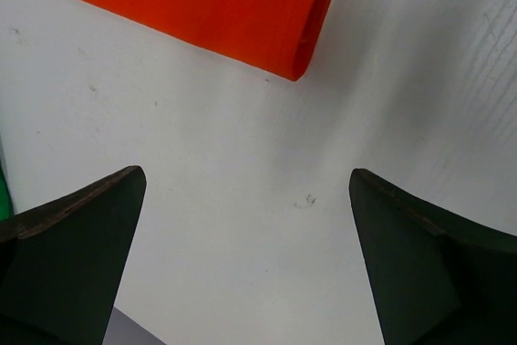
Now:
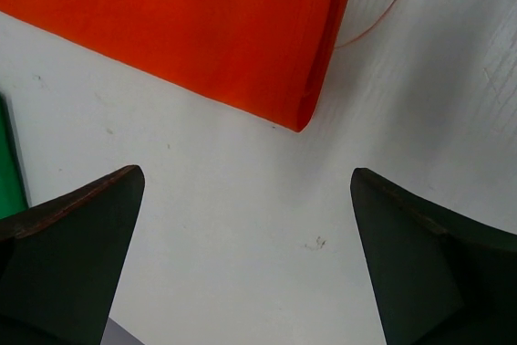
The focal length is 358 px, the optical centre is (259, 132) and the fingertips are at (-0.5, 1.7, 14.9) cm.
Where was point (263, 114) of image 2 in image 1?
[258, 63]
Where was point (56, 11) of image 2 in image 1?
out of view
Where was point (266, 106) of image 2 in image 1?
[261, 55]
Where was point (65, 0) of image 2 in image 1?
out of view
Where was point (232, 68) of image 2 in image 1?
[227, 15]
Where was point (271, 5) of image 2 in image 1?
out of view
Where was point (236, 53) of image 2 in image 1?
out of view
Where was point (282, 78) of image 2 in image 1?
[279, 24]
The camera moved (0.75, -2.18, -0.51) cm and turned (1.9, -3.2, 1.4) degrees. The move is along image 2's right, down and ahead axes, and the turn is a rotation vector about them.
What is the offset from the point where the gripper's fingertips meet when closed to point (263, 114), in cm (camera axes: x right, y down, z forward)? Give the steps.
Match in image 1: (258, 63)
Lens distortion: small
Corrected for the turn = (258, 63) rotated by (-1.9, 3.2, -1.4) degrees = (276, 75)
Parallax in y = 75 - 114 = -39 px
Pixels from centre = 75 - 132 = -57 px
Depth = (focal length · move down - pixels from centre · move ahead) / parallax = (358 · (-2.18) - (-57) · (-0.51)) / (-39) = (-780.44 - 29.07) / (-39) = -809.51 / (-39) = 20.8 cm
Right of the camera = (x - centre x) · depth / focal length = (263 - 259) · 20.8 / 358 = 0.2 cm
Down from the camera = (y - centre y) · depth / focal length = (114 - 132) · 20.8 / 358 = -1.0 cm
Offset = (right, down, depth) - fingertips = (0.2, -1.0, 20.8) - (-0.5, 1.7, 14.9) = (0.7, -2.7, 5.9) cm
If I closed now, would that point be between the fingertips? no
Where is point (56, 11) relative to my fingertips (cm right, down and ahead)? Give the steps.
Match in image 1: out of view, so can't triangulate
Estimated depth ≈ 26.1 cm
Right of the camera ≈ -15.0 cm
Down from the camera ≈ -9.0 cm
Offset = (right, down, depth) - fingertips = (-15.0, -9.0, 26.1) - (-0.5, 1.7, 14.9) = (-14.5, -10.7, 11.2) cm
If I closed now, would that point be between the fingertips? no
